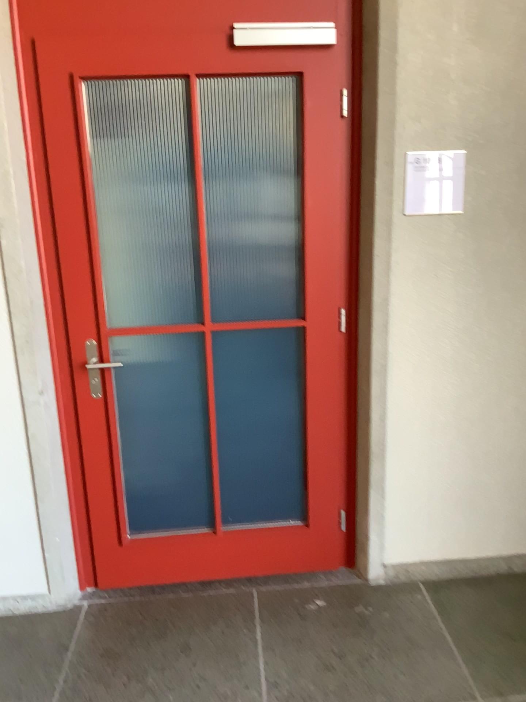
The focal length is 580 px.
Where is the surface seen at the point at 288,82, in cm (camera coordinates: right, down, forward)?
(9, -91, 203)

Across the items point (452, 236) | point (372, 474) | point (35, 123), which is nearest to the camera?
point (35, 123)

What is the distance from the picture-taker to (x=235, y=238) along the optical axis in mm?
2174

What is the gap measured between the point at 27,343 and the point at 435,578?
1.89 m

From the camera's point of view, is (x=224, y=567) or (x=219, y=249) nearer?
(x=219, y=249)

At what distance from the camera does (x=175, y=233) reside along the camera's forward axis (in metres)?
2.23

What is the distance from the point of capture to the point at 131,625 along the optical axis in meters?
2.24

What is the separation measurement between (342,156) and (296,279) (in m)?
0.48

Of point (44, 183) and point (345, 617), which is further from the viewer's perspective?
point (345, 617)

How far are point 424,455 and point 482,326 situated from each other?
56cm

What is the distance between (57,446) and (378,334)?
129 centimetres

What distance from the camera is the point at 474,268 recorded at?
2.18 metres

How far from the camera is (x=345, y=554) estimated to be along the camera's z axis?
2.50 m

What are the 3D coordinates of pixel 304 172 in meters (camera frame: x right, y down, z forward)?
(0.15, -0.61, 2.10)

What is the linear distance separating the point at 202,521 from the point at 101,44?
1.83 m

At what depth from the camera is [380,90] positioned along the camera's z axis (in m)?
2.01

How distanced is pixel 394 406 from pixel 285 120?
3.75 ft

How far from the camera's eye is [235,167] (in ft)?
6.92

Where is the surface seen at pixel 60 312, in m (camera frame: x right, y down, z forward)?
(-0.74, -0.11, 2.15)

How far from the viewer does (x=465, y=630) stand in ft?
7.07

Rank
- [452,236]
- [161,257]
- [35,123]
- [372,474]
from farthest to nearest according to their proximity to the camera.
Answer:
[161,257] → [372,474] → [452,236] → [35,123]

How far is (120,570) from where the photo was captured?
95.9 inches
